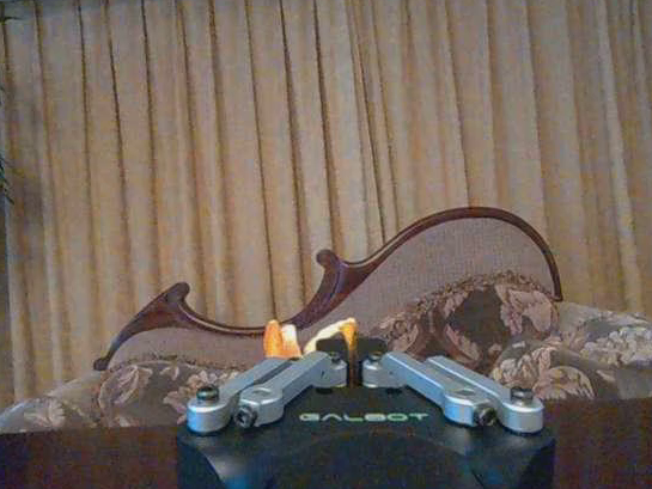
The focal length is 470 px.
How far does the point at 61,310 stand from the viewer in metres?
2.319

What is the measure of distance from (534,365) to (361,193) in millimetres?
1293

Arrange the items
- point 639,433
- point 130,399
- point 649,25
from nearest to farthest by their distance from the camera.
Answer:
point 639,433 → point 130,399 → point 649,25

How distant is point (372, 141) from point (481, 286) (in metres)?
1.052

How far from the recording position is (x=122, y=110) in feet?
7.558

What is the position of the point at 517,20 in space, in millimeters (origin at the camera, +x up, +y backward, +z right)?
(1061, -2188, 907)

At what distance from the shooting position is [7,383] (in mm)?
2332

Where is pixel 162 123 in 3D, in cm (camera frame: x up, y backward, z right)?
(59.6, -229.0, -80.4)

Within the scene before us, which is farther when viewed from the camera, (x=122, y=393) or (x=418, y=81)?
(x=418, y=81)

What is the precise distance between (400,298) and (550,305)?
469 mm

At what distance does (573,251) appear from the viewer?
2174mm

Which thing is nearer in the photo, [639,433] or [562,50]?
[639,433]

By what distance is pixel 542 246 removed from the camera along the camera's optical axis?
1.656 metres

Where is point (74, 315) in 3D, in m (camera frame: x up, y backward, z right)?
(-0.355, -2.341, -1.260)

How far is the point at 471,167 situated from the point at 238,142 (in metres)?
1.118

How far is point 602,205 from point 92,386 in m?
2.262

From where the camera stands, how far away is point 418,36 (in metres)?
2.230

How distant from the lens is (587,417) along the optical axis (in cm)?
46.3

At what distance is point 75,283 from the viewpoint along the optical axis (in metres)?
2.338

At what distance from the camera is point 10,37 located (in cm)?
234.1

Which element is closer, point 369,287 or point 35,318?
point 369,287

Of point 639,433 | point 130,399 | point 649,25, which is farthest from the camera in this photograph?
point 649,25

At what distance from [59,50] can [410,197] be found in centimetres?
190.8
